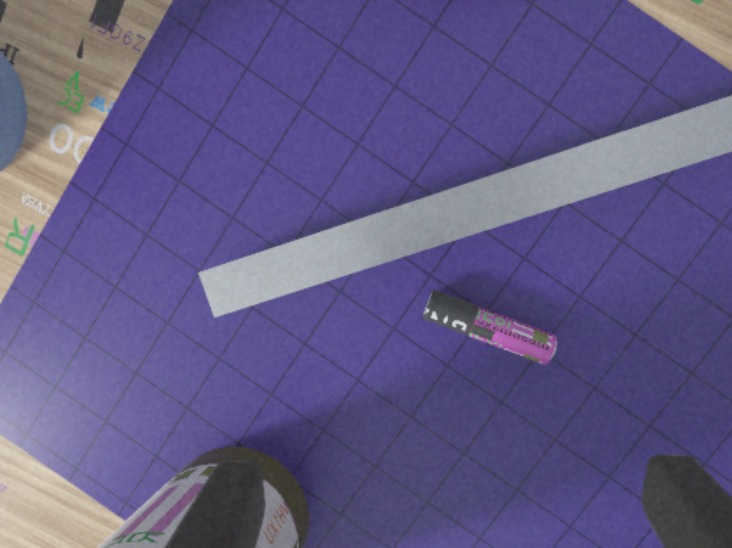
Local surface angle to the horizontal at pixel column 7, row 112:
90 deg
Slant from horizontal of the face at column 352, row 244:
0 deg
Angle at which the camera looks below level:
79 deg
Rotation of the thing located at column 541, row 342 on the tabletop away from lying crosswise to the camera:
20 deg
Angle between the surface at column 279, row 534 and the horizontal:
90 deg
